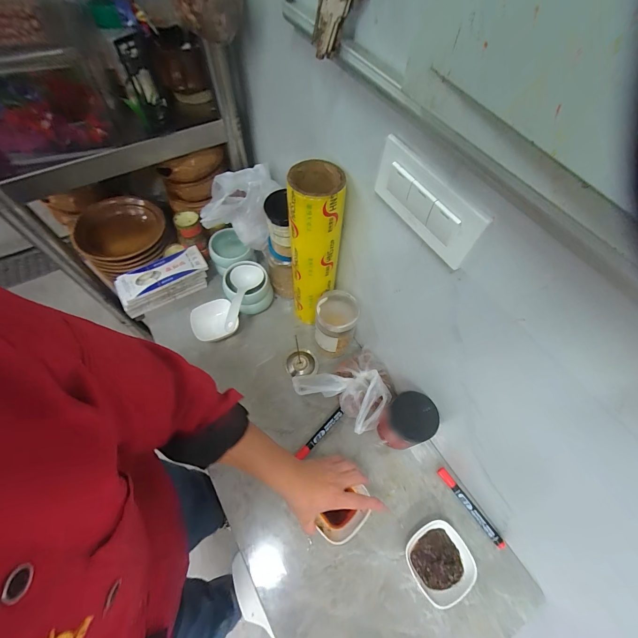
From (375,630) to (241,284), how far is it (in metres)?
0.66

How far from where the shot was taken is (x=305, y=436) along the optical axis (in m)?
0.60

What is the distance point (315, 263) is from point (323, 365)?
0.25m

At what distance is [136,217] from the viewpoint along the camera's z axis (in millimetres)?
829

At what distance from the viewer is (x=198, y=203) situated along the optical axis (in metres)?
0.75

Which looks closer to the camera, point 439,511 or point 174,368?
point 174,368

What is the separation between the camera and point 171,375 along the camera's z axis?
0.36 m

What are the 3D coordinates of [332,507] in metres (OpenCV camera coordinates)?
(0.021, 0.288, 0.469)

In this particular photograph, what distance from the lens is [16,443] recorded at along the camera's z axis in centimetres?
15.9

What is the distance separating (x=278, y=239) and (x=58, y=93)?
43.7 centimetres

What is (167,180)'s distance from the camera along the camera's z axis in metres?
0.70

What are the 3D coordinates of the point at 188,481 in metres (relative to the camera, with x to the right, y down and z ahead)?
(-0.286, 0.356, 0.671)

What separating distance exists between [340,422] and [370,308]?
236 millimetres

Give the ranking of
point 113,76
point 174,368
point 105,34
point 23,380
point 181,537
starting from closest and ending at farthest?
point 23,380
point 174,368
point 181,537
point 105,34
point 113,76

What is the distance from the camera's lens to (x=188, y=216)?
2.381ft

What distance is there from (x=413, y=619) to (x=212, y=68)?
99.0cm

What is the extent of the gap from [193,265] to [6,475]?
2.026ft

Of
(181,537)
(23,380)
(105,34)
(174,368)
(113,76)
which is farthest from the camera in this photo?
(113,76)

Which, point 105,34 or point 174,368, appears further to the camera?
point 105,34

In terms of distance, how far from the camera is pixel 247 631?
40.02 inches

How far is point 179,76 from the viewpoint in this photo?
0.55 meters

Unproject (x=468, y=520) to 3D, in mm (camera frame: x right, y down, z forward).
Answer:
(265, 357, 544)

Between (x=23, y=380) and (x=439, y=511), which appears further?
(x=439, y=511)
